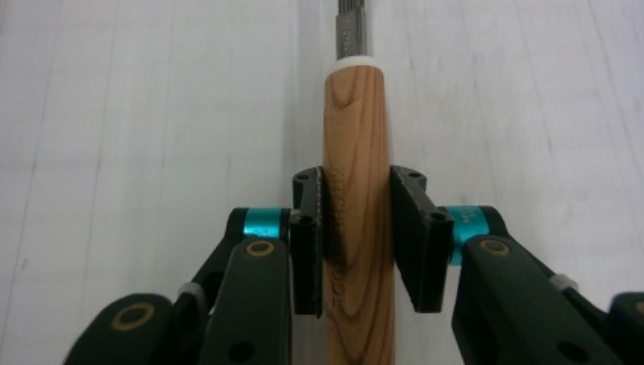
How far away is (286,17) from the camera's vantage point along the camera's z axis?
0.134m

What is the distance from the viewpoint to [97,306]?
108 millimetres

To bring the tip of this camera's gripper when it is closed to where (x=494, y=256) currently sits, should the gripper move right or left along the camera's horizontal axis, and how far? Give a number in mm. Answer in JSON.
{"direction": "right", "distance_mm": 24}

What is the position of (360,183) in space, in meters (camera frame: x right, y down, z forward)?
(0.010, 0.000, 0.084)

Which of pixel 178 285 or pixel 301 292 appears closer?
pixel 301 292

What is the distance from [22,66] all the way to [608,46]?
23.2cm

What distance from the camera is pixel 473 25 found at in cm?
13.3

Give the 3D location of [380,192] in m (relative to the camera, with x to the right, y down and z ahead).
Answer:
(0.015, 0.003, 0.085)

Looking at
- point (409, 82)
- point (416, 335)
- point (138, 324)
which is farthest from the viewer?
point (409, 82)

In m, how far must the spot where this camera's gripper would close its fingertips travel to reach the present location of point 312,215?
0.044

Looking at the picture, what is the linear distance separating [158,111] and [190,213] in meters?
0.042

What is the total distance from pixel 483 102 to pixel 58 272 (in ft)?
0.534

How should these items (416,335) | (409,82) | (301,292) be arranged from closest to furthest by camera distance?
(301,292)
(416,335)
(409,82)

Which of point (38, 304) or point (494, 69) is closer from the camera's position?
point (38, 304)

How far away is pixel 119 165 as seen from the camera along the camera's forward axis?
119 millimetres

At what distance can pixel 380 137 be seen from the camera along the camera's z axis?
0.088 metres

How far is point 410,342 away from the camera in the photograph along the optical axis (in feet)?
0.345

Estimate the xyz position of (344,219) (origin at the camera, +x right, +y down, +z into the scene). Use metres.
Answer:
(0.006, 0.009, 0.082)

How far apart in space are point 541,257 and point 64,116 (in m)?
0.180

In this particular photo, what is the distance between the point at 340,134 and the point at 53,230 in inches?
4.15

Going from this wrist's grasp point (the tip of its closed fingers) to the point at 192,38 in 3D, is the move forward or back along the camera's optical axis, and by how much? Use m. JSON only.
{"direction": "forward", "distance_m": 0.019}

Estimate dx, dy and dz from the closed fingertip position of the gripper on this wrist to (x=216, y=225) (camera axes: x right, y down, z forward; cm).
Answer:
(-4.5, 0.9, 0.2)

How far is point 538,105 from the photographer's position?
0.125 m

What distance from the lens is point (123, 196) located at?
116 mm

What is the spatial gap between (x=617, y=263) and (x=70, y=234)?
0.187 meters

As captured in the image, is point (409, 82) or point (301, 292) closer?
point (301, 292)

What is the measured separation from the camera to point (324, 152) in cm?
9.1
